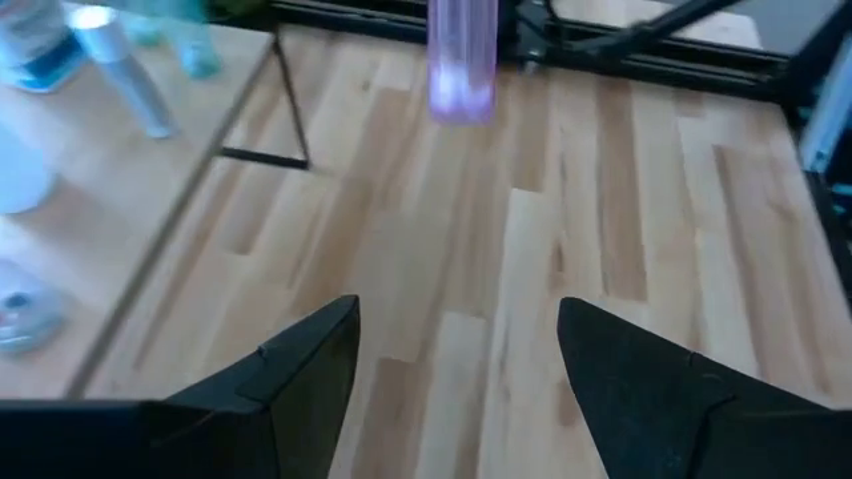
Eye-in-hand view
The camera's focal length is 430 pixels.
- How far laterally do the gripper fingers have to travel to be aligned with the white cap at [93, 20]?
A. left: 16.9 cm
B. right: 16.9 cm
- A
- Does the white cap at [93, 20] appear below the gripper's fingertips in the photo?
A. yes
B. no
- B
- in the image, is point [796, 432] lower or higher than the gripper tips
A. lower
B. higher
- A
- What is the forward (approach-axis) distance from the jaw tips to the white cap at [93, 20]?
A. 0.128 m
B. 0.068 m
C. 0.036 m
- A
